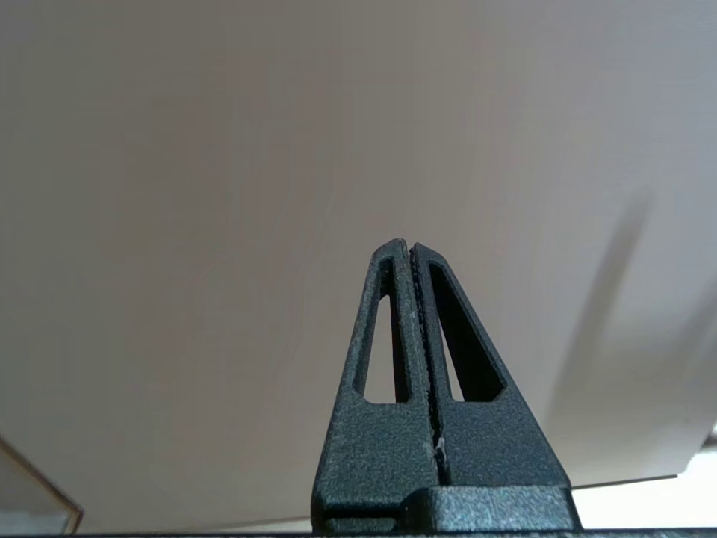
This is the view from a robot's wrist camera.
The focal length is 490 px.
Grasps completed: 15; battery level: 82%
- Which is further into the scene, the spot at pixel [699, 325] or the point at [184, 187]? Tell me briefly.
- Looks like the spot at pixel [699, 325].
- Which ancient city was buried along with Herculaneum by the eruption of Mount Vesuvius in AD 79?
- Pompeii
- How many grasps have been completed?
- 15 grasps have been completed.
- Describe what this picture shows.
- A dark, speckled gripper with two tapered, slotted fingers points toward a plain, pale surface with soft shadows on its right side.
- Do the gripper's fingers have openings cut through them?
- Yes, they do.
